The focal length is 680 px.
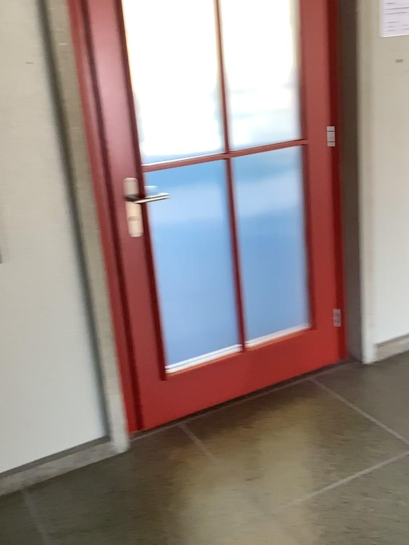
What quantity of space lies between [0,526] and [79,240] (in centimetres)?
102

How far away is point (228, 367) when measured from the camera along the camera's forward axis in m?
2.99

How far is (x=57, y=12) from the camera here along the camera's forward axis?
2251mm

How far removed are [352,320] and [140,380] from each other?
1.07 meters

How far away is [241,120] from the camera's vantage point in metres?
2.75

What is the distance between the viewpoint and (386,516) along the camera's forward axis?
2236mm

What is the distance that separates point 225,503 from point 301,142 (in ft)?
4.98

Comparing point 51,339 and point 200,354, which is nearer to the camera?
point 51,339

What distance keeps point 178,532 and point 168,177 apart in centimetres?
128

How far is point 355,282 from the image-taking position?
10.4ft

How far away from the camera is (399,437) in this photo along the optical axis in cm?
266

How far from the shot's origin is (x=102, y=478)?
2573 millimetres

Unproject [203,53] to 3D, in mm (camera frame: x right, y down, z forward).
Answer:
(-5, -843, 2578)

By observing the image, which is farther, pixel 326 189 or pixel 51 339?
pixel 326 189

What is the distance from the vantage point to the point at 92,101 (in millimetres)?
2379

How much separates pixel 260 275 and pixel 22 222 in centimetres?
109

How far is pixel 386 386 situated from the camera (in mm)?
3054

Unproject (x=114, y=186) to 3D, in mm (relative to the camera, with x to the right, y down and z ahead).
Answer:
(-338, -322, 2532)

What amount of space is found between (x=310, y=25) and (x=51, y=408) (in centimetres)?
187

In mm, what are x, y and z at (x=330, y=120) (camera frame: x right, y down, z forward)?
(547, -663, 2921)
